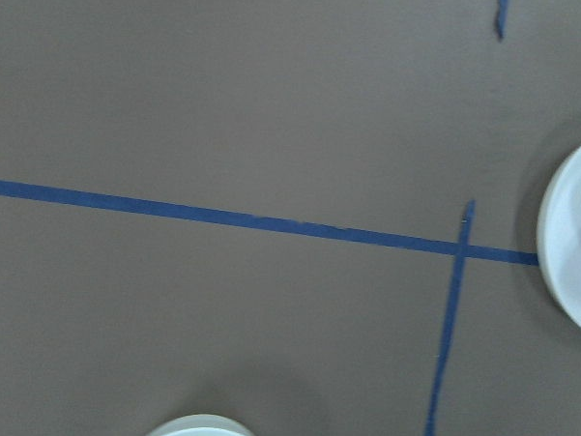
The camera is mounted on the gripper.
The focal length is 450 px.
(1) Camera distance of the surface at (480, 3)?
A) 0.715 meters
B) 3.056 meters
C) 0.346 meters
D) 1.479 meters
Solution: C
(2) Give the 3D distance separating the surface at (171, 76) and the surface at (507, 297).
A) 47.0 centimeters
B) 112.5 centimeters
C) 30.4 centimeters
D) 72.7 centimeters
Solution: C
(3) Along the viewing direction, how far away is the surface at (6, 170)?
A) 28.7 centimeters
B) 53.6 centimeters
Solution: A
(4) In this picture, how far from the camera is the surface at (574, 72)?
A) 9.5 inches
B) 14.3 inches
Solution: B
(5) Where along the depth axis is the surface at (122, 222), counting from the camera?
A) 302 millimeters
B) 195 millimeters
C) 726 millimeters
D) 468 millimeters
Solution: A
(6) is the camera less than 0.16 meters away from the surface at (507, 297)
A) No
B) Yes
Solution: A
